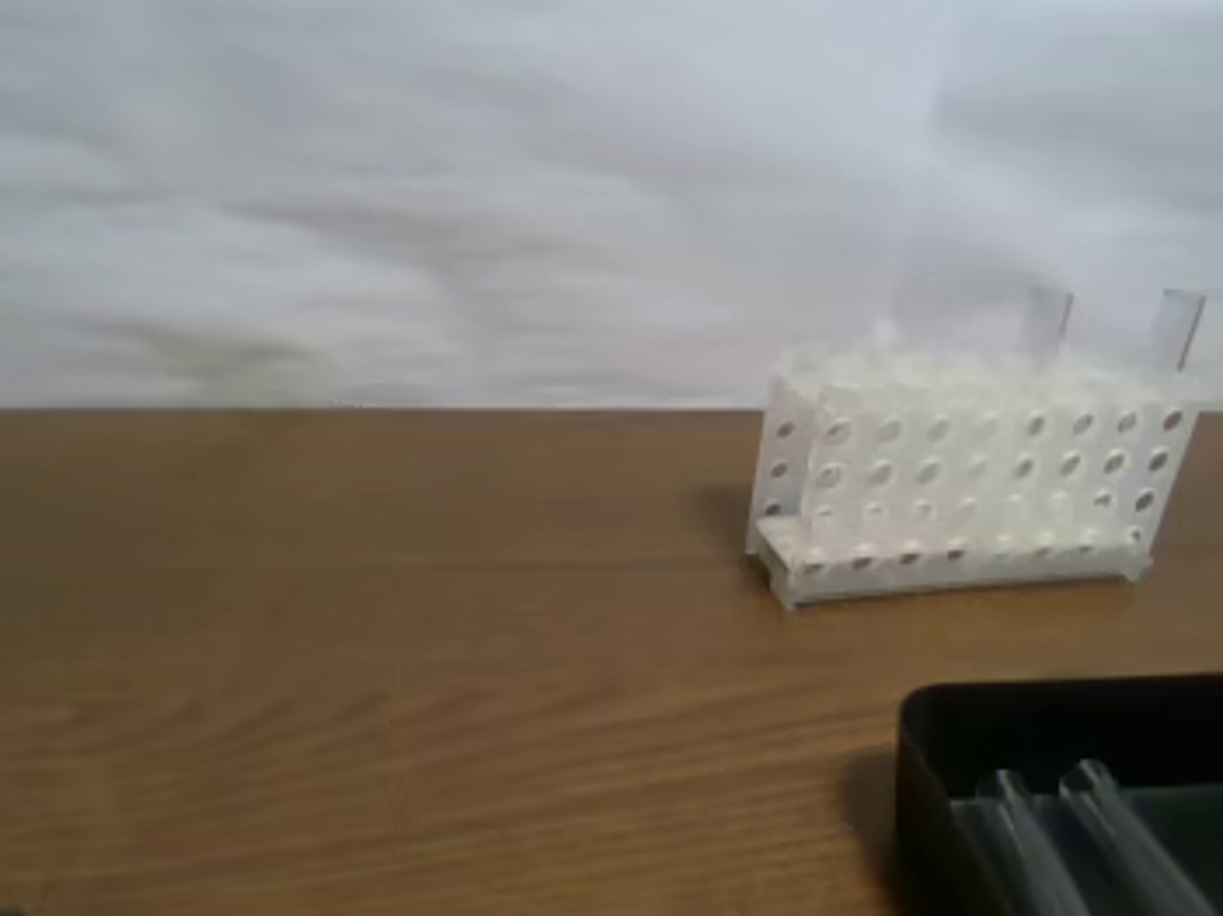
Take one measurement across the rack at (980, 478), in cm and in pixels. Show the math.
Actual size ≈ 18.6 cm
Edge pixels: (757, 462), (1195, 426)
Size in the image = √((1195 − 757)² + (462 − 426)²) = 439 px
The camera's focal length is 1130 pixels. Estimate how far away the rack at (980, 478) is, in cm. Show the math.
Distance from the camera = focal length × actual size ÷ size in the image = 1130 × 18.6 ÷ 439 = 47.9 cm
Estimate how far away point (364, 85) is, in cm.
54.6
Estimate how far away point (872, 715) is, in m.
0.415
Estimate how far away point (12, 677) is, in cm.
40.4
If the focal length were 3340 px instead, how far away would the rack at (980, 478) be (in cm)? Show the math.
Distance from the camera = focal length × actual size ÷ size in the image = 3340 × 18.6 ÷ 439 = 141.5 cm
